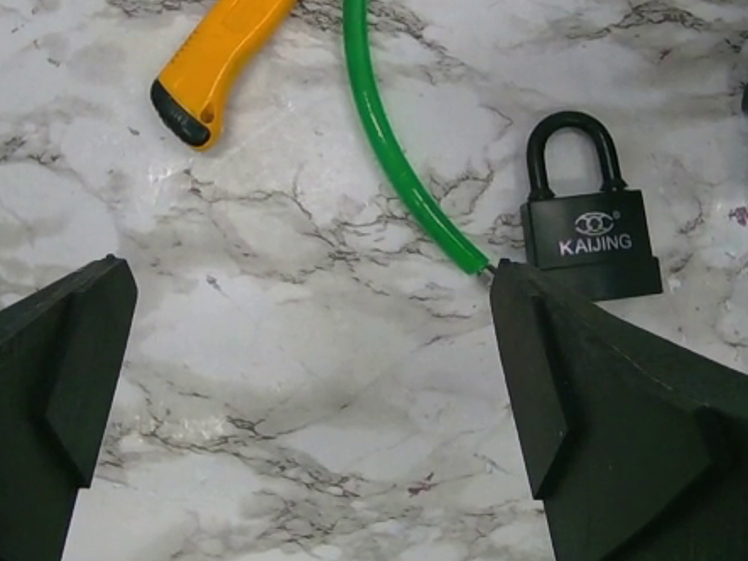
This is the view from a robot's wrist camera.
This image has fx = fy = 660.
Query: Left or right: which way must the jaws travel to line up with the yellow utility knife at pixel (243, 32)?
Result: left
Query: Tell me whether the black padlock at pixel (590, 234) is left or right of the end effector.
Result: right
Query: How far does the hand need to go straight ahead to be even with the yellow utility knife at pixel (243, 32)?
Result: 6.8 in
